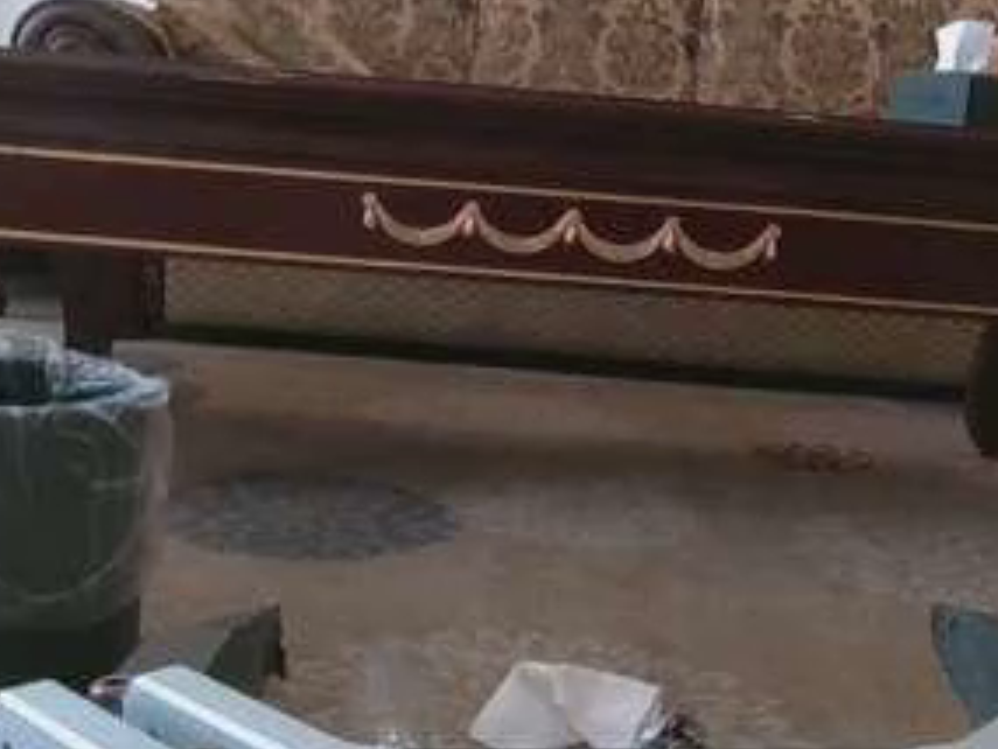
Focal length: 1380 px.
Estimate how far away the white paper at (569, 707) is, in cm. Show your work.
Physical size ≈ 13.3 cm
Endpoints: (484, 707), (660, 707)
Size in the image = 660 - 484 = 176 px
Distance from the camera = focal length * physical size / size in the image = 1380 * 13.3 / 176 = 104.3 cm
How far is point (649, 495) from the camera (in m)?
1.815
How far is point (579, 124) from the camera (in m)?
1.435
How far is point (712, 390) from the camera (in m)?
2.631
